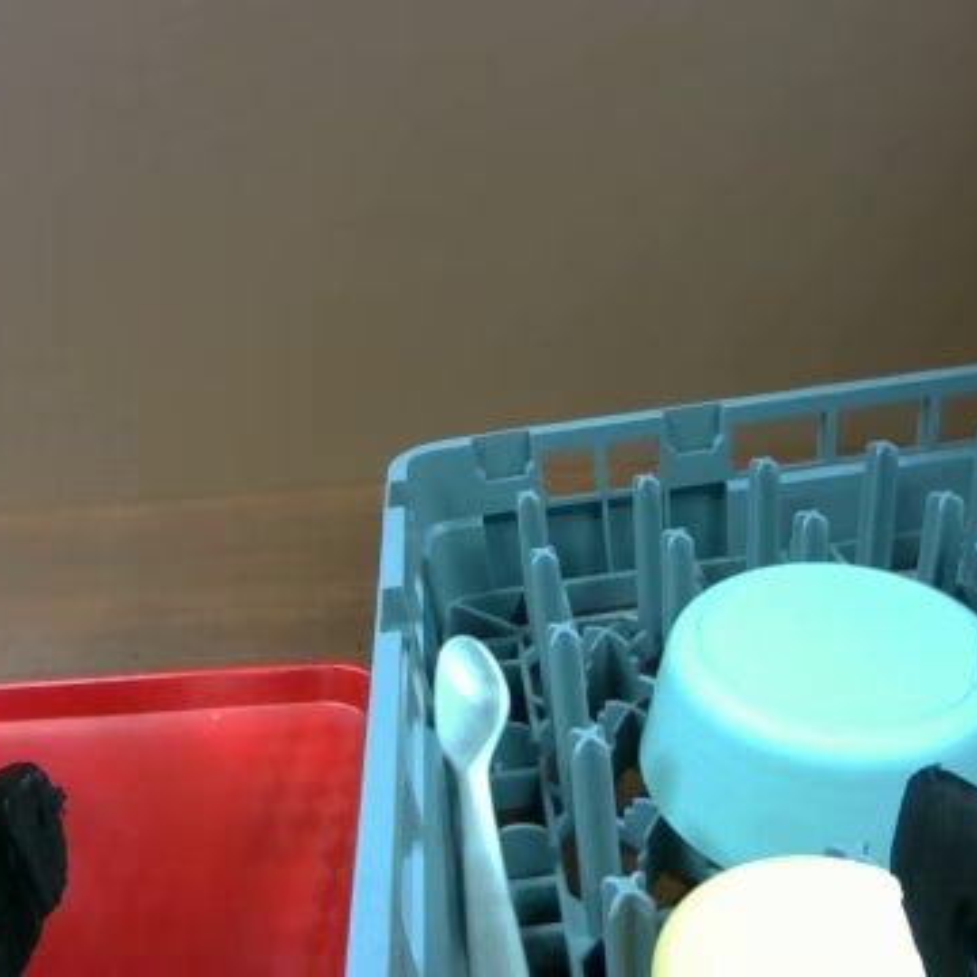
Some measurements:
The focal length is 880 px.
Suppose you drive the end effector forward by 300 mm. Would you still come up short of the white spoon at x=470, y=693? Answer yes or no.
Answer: No.
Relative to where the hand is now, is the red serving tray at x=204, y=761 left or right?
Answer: Left.
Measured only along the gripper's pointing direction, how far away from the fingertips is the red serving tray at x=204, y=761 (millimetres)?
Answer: 234 mm.
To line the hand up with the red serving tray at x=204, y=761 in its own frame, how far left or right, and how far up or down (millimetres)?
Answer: Left by 124 mm, down by 205 mm.
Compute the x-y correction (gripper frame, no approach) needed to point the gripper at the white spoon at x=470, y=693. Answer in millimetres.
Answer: Left by 4 mm, down by 134 mm.
